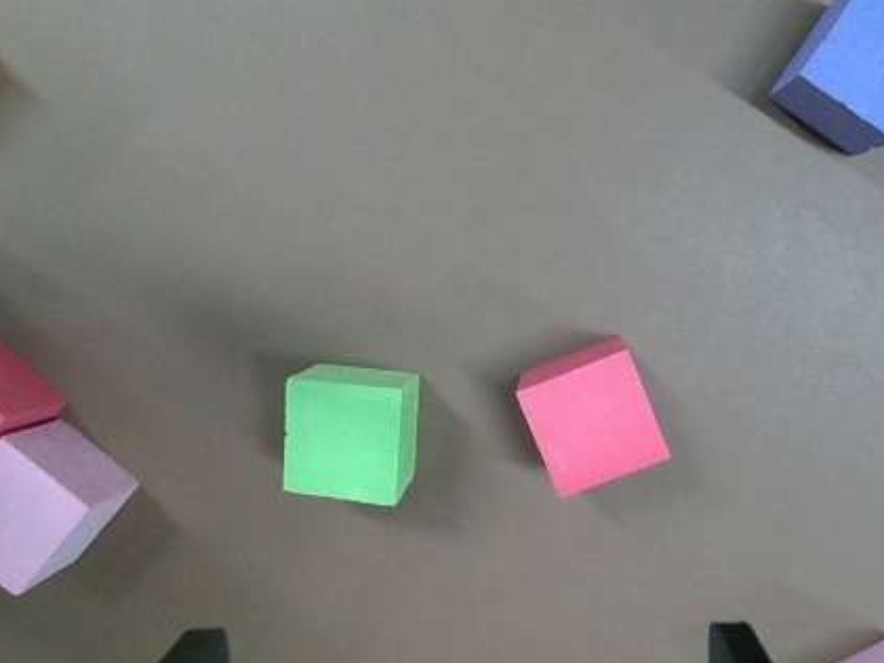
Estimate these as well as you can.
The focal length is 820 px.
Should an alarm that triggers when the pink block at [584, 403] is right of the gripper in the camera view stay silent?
No.
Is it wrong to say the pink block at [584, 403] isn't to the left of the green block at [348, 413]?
No.
